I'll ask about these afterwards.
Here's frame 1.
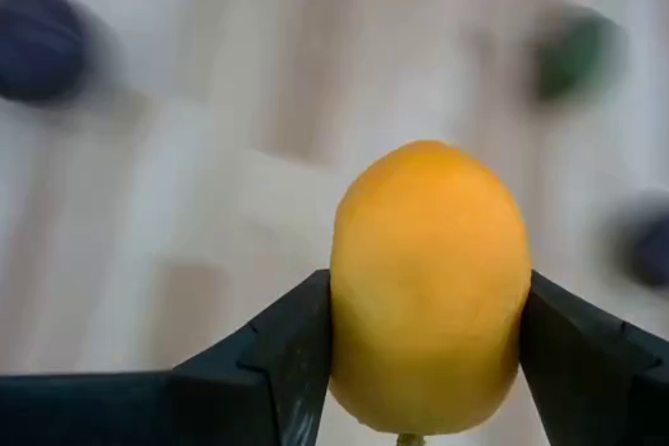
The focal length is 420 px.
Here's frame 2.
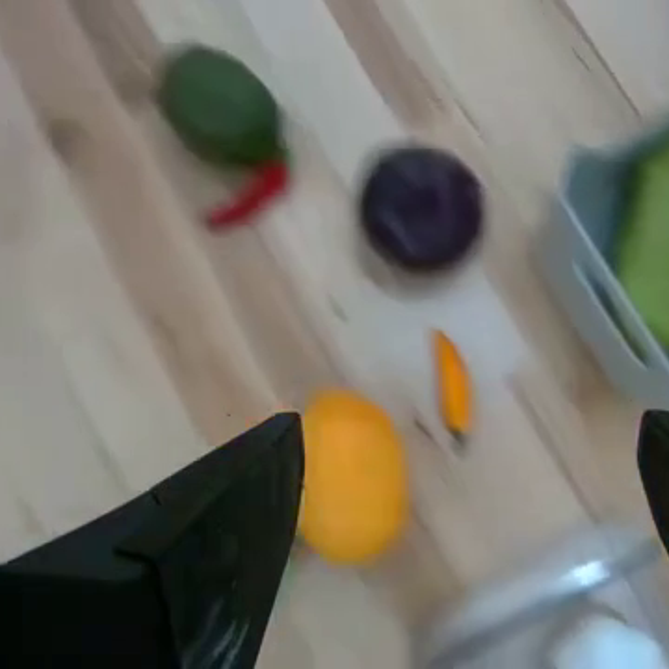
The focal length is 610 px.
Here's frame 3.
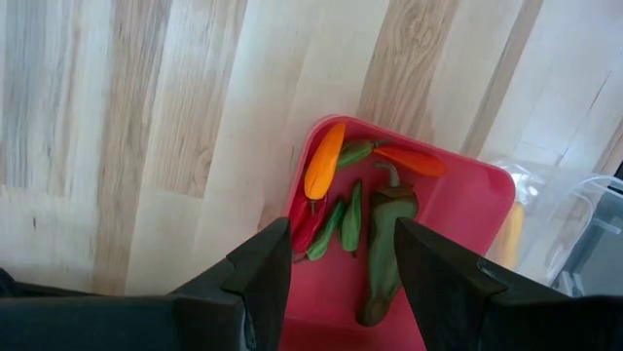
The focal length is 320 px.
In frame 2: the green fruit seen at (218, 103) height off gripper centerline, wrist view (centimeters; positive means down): -6
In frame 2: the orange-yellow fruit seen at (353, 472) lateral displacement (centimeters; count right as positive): -4
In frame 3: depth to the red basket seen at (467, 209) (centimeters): 21
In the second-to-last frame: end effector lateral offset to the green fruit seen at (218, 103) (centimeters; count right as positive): -11
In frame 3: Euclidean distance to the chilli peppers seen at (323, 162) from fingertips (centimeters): 10
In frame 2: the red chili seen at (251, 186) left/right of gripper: left
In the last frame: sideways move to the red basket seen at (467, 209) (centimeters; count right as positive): 9
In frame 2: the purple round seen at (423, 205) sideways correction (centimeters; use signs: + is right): -1
